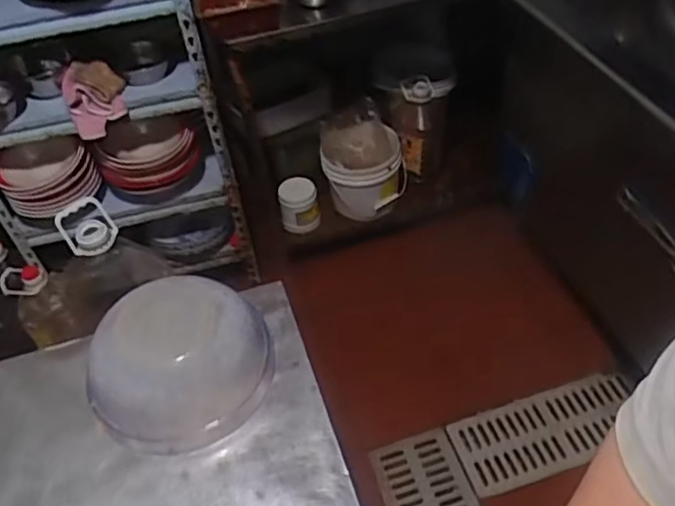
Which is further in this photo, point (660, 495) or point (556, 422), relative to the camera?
point (556, 422)

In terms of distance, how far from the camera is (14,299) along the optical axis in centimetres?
163.2

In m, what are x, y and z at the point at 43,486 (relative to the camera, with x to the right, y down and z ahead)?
(-0.327, 0.260, 0.685)

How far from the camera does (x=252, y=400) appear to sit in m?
0.746

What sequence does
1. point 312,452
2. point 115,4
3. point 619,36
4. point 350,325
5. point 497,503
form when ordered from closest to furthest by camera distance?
point 312,452, point 115,4, point 497,503, point 619,36, point 350,325

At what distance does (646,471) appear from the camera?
0.305m

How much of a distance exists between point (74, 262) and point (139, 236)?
206mm

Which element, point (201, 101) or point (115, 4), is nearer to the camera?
point (115, 4)

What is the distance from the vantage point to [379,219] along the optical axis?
196.4 centimetres

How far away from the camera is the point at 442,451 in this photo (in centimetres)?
157.4

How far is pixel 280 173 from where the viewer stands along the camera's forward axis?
2.076 metres

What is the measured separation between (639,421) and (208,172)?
4.827 feet

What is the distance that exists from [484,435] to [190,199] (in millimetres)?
1007

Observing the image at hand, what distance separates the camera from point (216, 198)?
67.99 inches

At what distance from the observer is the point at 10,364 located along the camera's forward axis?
807 millimetres

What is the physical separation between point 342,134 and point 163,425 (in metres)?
1.356

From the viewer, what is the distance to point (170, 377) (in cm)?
67.6

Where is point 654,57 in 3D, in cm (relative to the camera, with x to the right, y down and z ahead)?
(61.3, -37.9, 119.2)

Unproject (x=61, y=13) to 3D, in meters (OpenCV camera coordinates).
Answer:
(-0.594, -0.517, 1.326)

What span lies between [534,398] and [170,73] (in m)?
1.260

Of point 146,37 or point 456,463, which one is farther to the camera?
point 456,463

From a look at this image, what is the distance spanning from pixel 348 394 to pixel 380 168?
2.617 feet

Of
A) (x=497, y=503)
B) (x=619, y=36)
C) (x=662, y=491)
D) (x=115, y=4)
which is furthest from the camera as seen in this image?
(x=619, y=36)
